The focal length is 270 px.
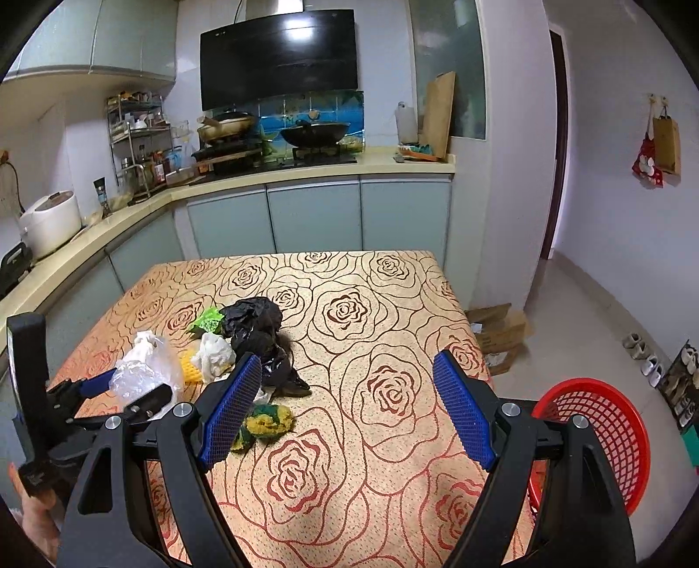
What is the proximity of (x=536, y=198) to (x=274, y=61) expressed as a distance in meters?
1.374

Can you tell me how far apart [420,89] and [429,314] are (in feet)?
4.589

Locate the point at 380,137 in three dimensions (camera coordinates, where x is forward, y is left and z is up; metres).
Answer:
(1.364, -0.189, 0.854)

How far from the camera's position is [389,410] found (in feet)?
0.771

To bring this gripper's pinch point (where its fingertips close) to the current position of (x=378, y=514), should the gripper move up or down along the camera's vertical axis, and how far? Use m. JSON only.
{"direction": "down", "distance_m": 0.137}

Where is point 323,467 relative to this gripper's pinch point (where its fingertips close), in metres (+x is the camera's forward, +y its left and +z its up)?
(0.059, 0.022, -0.115)

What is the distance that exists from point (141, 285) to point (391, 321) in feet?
1.739

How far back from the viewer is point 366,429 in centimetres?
21.9

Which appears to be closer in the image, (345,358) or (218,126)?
(345,358)

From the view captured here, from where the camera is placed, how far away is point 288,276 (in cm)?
45.8

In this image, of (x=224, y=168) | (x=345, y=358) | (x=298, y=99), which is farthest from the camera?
(x=298, y=99)

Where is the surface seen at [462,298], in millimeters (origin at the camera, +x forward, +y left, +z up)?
(1051, -478, -49)

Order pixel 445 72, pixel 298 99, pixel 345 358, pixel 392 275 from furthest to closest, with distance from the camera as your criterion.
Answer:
pixel 298 99 > pixel 445 72 > pixel 392 275 > pixel 345 358

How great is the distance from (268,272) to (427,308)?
28.5cm

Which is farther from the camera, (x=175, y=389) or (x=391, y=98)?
(x=391, y=98)

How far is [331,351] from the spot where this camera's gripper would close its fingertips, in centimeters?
18.3

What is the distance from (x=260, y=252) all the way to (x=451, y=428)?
1.037 meters

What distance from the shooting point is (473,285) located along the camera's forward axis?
0.946 metres

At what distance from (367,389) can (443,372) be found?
17.1cm

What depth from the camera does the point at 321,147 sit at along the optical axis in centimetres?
113.4

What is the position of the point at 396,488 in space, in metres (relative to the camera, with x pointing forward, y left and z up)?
(0.168, -0.039, -0.161)

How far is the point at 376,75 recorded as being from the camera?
115.1cm

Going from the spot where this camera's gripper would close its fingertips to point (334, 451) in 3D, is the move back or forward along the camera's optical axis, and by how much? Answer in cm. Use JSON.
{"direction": "forward", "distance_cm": 7.2}

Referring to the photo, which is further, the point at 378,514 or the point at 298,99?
the point at 298,99

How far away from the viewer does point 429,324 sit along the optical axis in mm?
335

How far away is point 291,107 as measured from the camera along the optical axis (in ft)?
4.043

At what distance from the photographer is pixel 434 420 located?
8.65 inches
